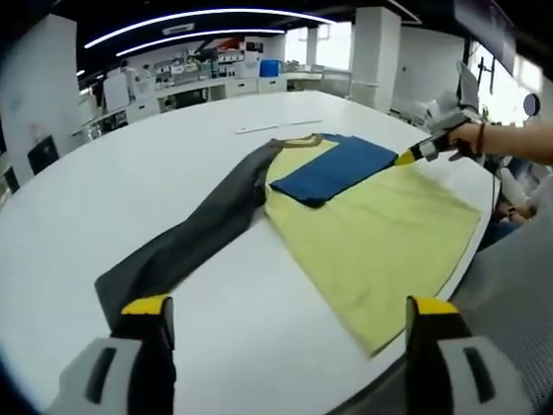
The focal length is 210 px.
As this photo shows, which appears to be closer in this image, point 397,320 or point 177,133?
point 397,320

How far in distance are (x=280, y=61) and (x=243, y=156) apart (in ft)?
8.869

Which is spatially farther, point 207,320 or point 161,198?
point 161,198

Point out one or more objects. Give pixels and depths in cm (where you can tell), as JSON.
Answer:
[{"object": "blue sleeve", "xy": [337, 168], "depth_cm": 38.0}, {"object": "brown collar", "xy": [304, 142], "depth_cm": 47.4}, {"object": "grey sleeve", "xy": [194, 237], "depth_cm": 24.9}, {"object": "thin pale strip", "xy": [278, 126], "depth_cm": 59.0}, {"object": "white round table", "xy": [82, 206]}]

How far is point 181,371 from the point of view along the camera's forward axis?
12.8cm

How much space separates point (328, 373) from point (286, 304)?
80mm

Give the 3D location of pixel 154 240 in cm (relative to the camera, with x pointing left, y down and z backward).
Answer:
(16.7, 4.3, -24.6)

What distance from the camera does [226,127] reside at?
0.597 m

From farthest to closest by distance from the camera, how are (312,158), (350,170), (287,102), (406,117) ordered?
(406,117) > (287,102) > (312,158) > (350,170)

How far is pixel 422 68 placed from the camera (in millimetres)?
3132

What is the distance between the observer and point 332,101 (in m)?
0.969

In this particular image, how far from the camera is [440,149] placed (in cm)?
31.3

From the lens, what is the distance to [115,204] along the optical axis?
12.34 inches

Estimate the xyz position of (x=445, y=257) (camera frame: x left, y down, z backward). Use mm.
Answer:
(-233, 69, -212)

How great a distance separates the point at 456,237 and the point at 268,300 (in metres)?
0.304

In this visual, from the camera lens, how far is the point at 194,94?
282.8 cm

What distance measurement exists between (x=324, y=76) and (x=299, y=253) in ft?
9.785

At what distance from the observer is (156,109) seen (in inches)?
71.97
